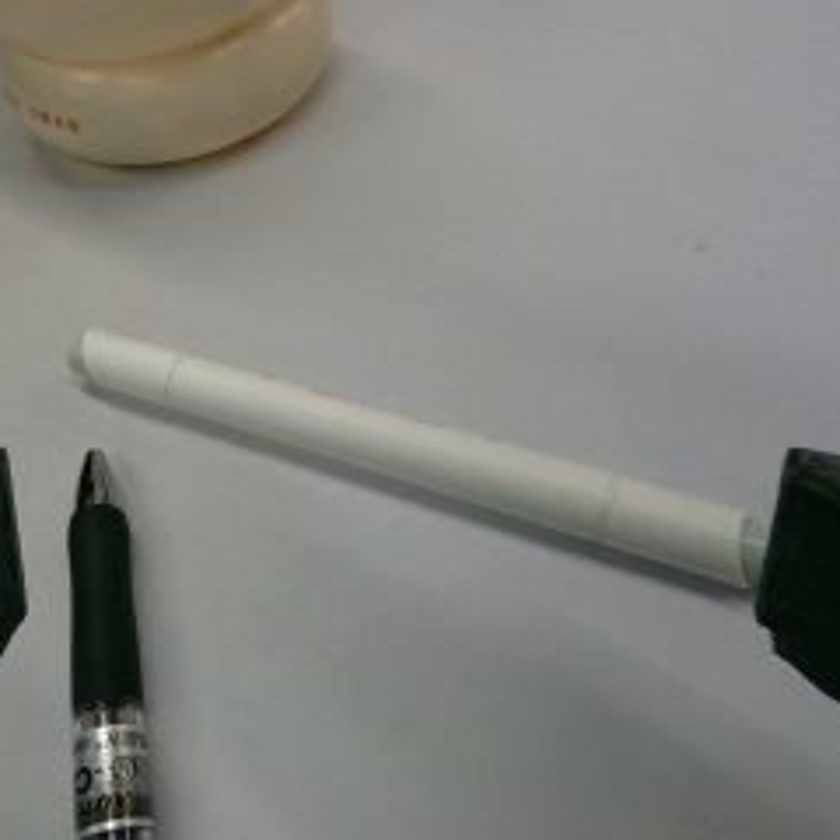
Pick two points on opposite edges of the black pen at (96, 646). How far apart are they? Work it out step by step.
Physical span ≈ 1.1 cm
Edge pixels: (73, 647), (139, 645)
Apparent span = √((139 - 73)² + (647 - 645)²) = 66 px
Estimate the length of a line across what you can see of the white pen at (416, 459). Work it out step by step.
Physical span ≈ 1.2 cm
Edge pixels: (409, 484), (428, 424)
Apparent span = √((428 - 409)² + (484 - 424)²) = 63 px
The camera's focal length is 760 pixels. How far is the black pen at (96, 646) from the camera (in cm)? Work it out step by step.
Depth = focal length × physical span / apparent span = 760 × 1.1 / 66 = 12.7 cm
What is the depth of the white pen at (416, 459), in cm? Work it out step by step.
Depth = focal length × physical span / apparent span = 760 × 1.2 / 63 = 14.5 cm
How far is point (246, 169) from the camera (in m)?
0.217
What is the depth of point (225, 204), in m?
0.209
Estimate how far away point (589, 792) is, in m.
0.116
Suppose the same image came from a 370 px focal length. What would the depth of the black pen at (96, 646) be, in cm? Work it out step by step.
Depth = focal length × physical span / apparent span = 370 × 1.1 / 66 = 6.2 cm
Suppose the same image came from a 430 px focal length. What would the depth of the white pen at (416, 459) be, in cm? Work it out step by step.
Depth = focal length × physical span / apparent span = 430 × 1.2 / 63 = 8.2 cm
